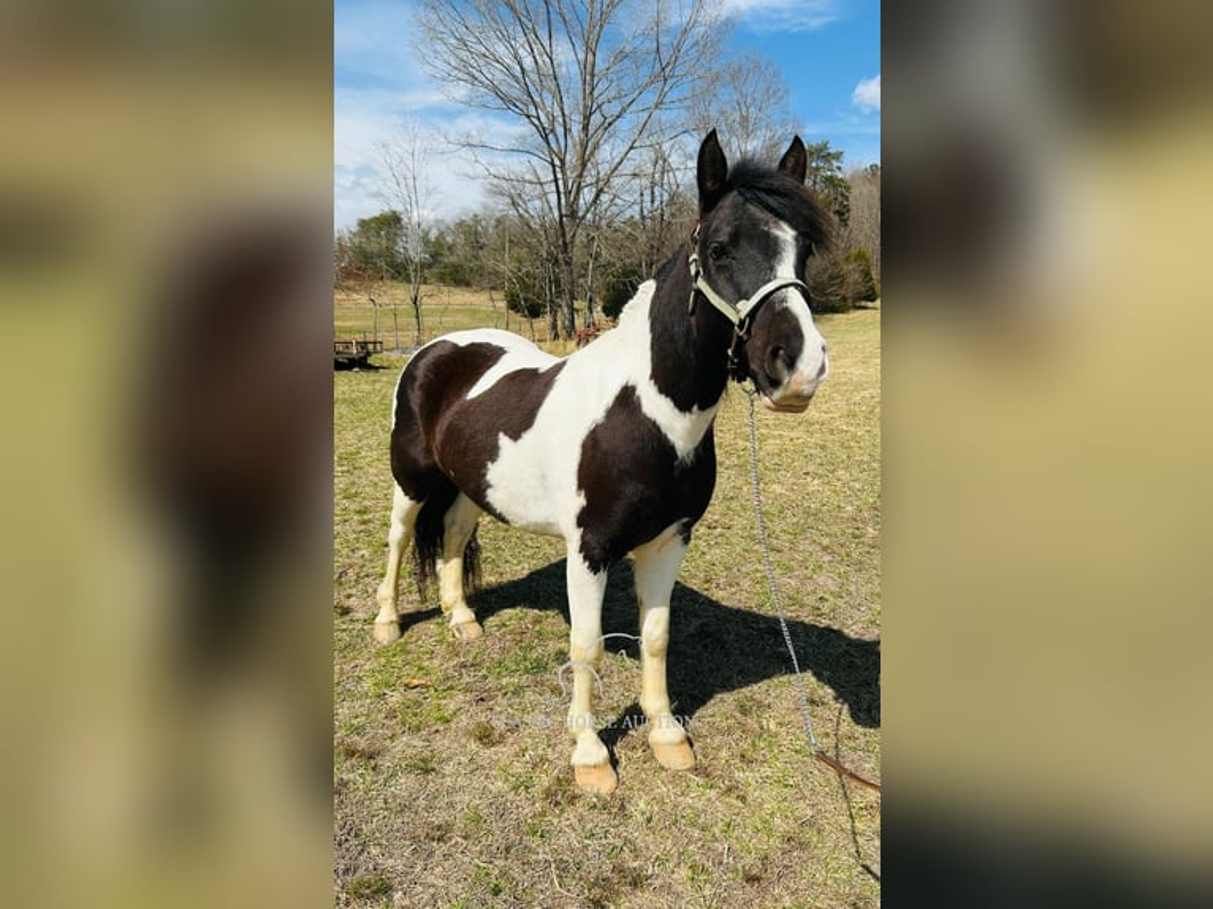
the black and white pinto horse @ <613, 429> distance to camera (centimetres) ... 215
